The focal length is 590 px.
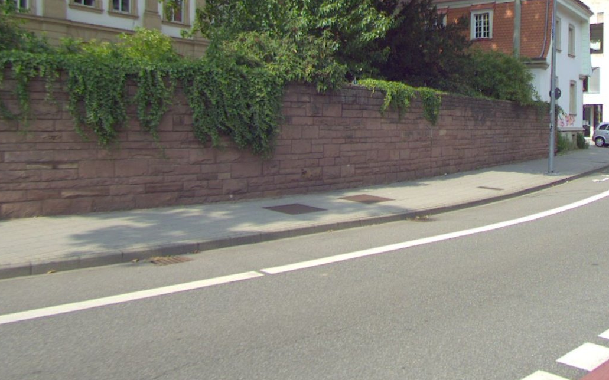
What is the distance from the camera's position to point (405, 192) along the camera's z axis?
43.3 ft

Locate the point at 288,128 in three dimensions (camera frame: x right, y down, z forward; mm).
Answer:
(-327, -1236, 12311)

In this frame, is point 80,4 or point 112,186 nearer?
point 112,186

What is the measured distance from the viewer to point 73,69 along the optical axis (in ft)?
31.6

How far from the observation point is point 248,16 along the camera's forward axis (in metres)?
16.2

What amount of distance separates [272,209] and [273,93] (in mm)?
2440

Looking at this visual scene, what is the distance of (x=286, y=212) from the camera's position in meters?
10.4

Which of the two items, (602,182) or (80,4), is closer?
(602,182)

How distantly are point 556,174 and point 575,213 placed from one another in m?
7.77

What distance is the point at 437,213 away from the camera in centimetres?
1143

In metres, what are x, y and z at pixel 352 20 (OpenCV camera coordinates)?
(1.43, -4.81, 16.87)

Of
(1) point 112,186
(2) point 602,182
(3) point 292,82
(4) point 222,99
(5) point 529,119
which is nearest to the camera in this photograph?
(1) point 112,186

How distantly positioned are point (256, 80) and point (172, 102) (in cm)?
178

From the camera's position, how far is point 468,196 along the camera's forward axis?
12.8 metres

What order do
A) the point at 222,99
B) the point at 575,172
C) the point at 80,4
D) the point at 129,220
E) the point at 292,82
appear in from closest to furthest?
1. the point at 129,220
2. the point at 222,99
3. the point at 292,82
4. the point at 575,172
5. the point at 80,4

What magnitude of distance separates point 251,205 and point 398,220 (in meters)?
2.74

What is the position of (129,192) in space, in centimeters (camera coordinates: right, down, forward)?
(-300, 2, 1045)

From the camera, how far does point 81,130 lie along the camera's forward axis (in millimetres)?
9849

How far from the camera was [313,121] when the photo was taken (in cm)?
1287

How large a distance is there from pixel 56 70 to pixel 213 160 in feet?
10.3

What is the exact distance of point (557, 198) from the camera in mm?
13150

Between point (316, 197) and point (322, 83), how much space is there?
242 centimetres

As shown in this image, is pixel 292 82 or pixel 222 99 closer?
pixel 222 99
